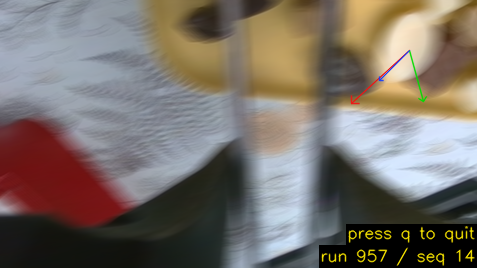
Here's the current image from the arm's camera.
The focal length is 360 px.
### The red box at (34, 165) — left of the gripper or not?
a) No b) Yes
b

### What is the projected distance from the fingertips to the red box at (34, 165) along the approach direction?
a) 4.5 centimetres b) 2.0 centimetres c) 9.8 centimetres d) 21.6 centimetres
a

